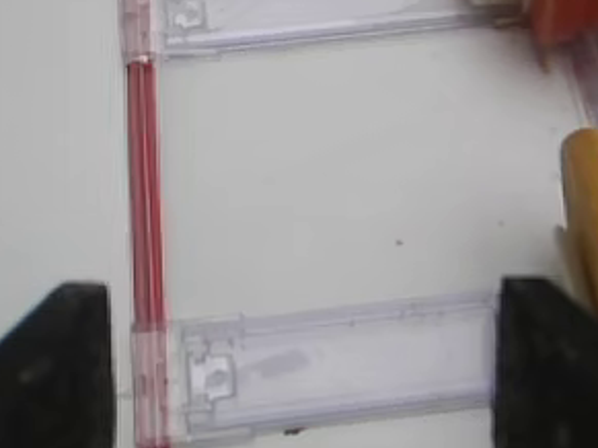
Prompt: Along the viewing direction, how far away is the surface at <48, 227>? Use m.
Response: Approximately 0.354 meters.

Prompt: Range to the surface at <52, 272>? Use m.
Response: Approximately 0.348 meters.

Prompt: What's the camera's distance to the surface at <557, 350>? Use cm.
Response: Approximately 9.8 centimeters.

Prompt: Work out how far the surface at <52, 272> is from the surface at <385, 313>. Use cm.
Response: Approximately 11.4 centimeters.

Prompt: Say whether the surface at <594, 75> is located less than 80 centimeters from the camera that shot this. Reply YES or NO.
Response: YES.

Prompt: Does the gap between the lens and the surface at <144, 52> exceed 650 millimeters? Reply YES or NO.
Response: NO.

